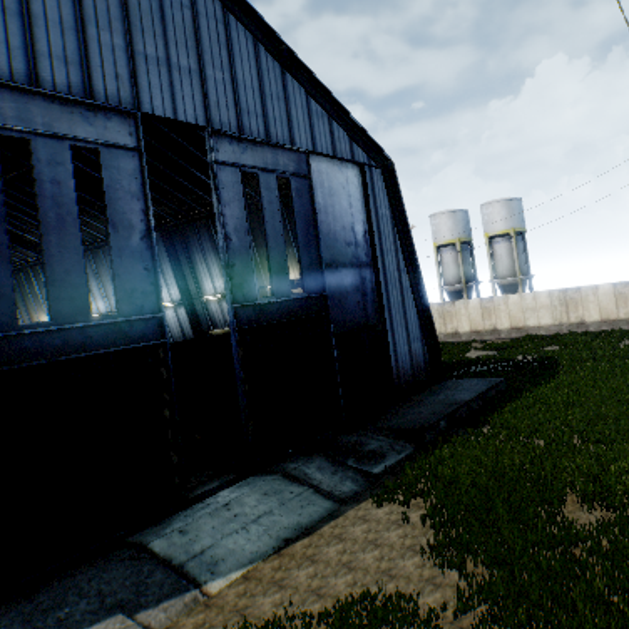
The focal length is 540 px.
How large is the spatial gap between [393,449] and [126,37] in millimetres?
14606

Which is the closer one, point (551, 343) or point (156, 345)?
point (156, 345)

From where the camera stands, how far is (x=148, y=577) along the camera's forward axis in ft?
39.6

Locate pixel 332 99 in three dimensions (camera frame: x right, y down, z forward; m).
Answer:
(0.80, -8.85, 21.51)

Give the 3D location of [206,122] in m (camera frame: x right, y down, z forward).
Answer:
(-3.22, -5.95, 16.82)

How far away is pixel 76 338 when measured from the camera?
43.7 ft

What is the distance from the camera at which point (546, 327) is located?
41.6m

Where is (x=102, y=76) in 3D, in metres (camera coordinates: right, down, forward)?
(-5.35, -6.20, 14.39)

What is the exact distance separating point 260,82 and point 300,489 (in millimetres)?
13463

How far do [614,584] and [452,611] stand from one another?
276cm

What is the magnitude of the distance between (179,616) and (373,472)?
688 cm

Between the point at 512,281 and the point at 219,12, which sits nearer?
the point at 219,12

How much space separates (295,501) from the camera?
15.0 m

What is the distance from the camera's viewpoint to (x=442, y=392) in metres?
23.9

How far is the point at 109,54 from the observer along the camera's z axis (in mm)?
14576

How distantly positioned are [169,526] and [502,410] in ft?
41.2

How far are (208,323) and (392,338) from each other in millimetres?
16105

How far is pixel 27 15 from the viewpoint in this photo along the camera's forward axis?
13.1m

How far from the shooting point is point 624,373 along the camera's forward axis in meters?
23.2

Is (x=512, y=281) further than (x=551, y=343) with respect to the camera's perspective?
Yes

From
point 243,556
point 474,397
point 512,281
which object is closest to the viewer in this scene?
point 243,556

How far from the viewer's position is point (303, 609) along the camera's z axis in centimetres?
1037

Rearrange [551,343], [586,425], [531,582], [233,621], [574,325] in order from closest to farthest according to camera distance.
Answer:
1. [531,582]
2. [233,621]
3. [586,425]
4. [551,343]
5. [574,325]
